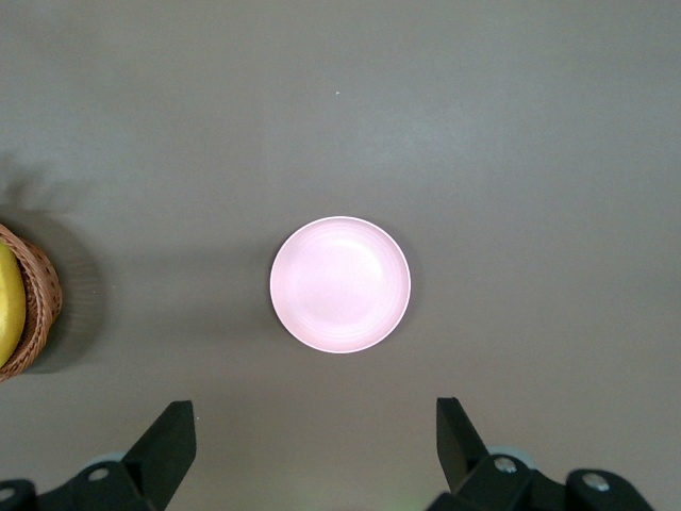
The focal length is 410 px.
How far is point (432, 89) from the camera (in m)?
0.560
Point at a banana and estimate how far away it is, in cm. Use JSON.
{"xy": [9, 302], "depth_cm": 55.0}
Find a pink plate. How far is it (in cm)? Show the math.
Position in the image: (341, 284)
Edge pixels: (291, 235), (389, 334)
Apparent span = √((389 − 291)² + (334 − 235)²) = 139 px
Physical span ≈ 19.8 cm
Distance from the camera = focal length × physical span / apparent span = 410 × 19.8 / 139 = 58.4 cm
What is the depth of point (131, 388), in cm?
63.1
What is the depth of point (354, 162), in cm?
57.6
